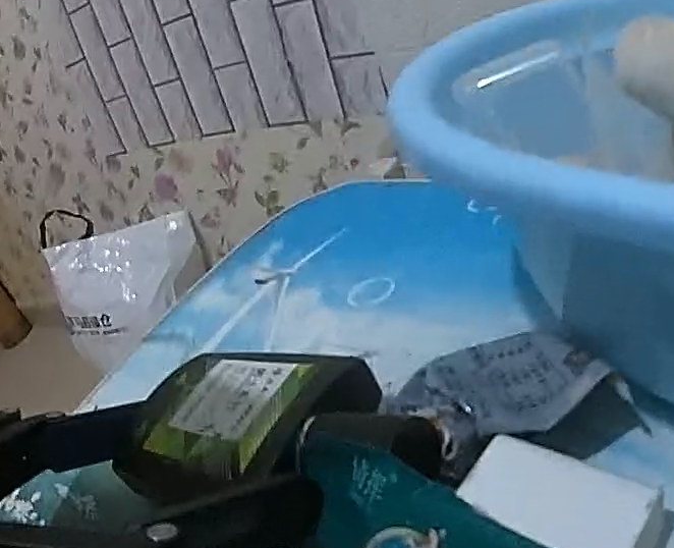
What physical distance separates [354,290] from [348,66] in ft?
2.003

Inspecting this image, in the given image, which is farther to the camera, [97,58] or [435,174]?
[97,58]

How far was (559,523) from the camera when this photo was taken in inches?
4.80

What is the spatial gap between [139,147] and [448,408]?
109.9 cm

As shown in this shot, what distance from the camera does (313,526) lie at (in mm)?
153

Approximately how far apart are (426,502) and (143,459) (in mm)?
116

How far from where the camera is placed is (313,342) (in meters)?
0.262

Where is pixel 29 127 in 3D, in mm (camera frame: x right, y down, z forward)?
(-704, -363, 1277)

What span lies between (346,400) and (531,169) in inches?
3.67

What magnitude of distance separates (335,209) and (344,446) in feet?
0.763

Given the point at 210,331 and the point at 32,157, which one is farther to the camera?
the point at 32,157

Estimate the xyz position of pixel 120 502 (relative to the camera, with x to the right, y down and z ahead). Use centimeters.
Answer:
(-8.9, 8.3, 22.6)

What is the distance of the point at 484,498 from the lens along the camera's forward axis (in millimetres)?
134

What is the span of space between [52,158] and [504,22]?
50.85 inches

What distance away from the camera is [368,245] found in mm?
317

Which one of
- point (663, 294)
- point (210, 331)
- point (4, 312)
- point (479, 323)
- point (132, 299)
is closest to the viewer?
point (663, 294)

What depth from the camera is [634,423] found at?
16.6 cm

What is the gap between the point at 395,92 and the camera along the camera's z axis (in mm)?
181

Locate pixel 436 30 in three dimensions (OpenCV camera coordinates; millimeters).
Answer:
(102, -302, 724)

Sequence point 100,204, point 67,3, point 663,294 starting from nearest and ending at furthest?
1. point 663,294
2. point 67,3
3. point 100,204

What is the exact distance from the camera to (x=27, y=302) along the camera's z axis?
1865mm

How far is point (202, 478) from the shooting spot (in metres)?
0.174
